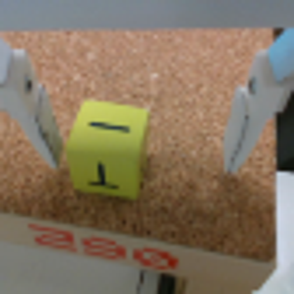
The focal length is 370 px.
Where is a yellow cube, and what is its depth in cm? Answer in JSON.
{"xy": [106, 145], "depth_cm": 16.2}
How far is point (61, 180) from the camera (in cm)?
19.5
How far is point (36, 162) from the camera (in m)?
0.20
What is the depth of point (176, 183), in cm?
19.4
